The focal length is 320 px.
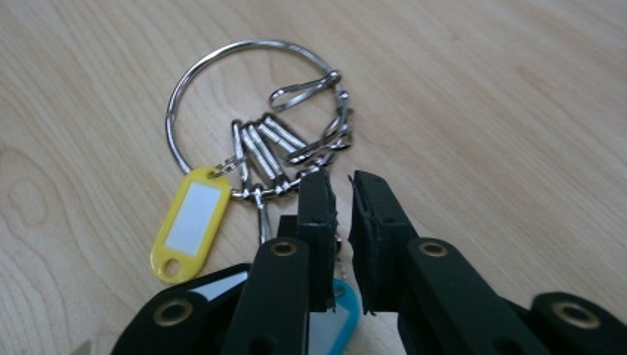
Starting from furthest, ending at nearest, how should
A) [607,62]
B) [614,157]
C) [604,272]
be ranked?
[607,62], [614,157], [604,272]

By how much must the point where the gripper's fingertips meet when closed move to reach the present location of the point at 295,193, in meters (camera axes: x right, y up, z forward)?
(-0.017, 0.000, 0.028)

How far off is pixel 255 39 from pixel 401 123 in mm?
90

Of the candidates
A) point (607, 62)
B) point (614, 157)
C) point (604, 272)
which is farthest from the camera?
point (607, 62)

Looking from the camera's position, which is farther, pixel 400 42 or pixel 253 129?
pixel 400 42

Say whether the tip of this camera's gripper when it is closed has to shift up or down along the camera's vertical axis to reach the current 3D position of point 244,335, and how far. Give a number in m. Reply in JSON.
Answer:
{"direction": "down", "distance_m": 0.018}

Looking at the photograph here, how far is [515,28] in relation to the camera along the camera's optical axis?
18.0 centimetres

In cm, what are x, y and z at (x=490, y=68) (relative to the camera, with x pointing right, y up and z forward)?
(9.3, 5.7, 16.8)

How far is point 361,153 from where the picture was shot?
147 mm

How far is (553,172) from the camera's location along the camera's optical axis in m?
0.145

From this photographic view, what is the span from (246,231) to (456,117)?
0.368ft

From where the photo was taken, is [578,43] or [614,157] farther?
[578,43]

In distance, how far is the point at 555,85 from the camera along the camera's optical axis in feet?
0.540

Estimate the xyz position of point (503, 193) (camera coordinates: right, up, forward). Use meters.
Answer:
(0.083, -0.007, 0.140)

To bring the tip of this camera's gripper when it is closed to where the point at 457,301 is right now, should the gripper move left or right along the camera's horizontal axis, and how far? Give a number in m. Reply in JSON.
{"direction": "right", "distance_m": 0.016}

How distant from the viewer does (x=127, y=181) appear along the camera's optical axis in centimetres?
13.9

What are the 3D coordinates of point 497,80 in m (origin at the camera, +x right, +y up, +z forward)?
(0.095, 0.050, 0.165)

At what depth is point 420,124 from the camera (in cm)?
15.3

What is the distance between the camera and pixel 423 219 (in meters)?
0.135

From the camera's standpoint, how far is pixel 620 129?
0.154 metres

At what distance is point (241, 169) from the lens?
142mm

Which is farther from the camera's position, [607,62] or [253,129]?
[607,62]

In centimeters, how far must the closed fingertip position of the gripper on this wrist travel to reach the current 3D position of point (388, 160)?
4.4

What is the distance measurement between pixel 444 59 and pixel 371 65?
0.039 metres

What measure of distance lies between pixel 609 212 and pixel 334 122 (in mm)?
126

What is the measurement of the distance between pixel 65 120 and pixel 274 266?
14.6 centimetres

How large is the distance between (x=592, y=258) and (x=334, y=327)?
11.0 cm
